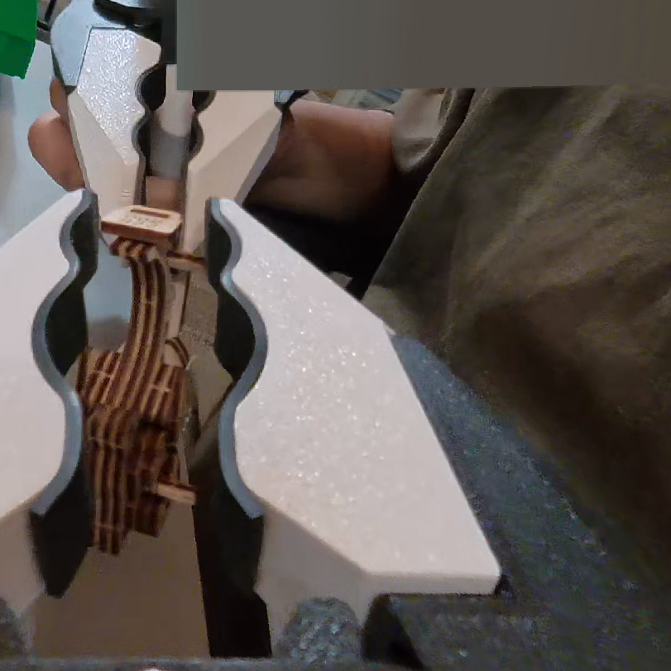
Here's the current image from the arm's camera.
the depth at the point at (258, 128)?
About 7 inches.
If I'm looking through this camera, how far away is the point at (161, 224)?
About 6 inches.
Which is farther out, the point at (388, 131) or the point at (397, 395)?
The point at (388, 131).
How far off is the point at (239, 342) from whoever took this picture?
About 4 inches.
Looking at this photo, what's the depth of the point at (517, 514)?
About 3 inches.
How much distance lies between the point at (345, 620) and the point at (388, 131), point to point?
About 14 inches.
